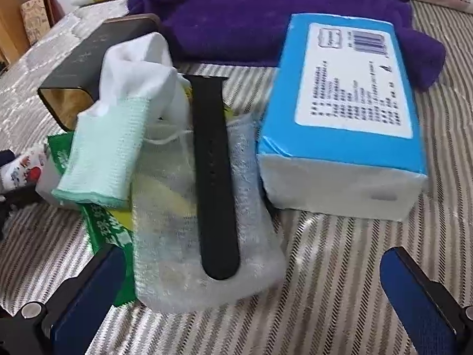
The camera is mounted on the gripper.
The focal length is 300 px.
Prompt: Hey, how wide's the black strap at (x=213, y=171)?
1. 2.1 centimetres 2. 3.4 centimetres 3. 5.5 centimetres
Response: 1

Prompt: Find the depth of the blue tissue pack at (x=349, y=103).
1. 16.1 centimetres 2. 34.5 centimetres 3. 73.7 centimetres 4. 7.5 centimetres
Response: 1

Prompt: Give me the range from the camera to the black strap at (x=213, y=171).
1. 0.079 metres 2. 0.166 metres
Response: 2

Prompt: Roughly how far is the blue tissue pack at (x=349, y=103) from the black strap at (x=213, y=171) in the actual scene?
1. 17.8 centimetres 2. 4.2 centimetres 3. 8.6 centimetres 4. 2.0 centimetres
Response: 3

